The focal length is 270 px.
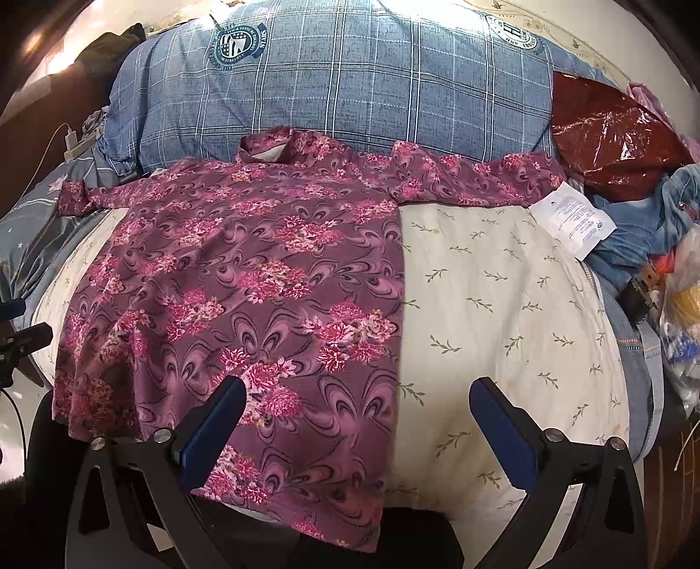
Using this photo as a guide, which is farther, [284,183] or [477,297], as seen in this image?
[284,183]

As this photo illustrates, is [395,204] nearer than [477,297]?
No

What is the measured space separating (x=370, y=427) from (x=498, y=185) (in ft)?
1.550

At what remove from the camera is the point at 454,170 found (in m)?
0.422

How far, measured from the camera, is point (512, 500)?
0.138m

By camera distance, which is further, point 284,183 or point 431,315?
point 284,183

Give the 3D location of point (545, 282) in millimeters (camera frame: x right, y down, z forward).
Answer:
(222, -18, 253)

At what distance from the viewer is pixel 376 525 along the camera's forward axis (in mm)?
120

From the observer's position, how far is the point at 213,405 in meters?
0.081

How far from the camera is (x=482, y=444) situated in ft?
0.535

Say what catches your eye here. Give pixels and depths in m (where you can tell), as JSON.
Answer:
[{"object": "white paper slip", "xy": [573, 219], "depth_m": 0.311}, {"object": "red plastic bag", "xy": [613, 136]}, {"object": "bare sheet", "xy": [503, 307], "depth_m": 0.227}]

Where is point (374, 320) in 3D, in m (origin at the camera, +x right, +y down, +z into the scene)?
(0.016, 0.017, 0.209)

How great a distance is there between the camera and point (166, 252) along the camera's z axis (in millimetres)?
254

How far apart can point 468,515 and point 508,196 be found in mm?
472

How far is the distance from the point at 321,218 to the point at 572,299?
314 mm

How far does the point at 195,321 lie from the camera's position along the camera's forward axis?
20.6 cm

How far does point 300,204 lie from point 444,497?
346mm

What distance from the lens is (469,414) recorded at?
0.175m
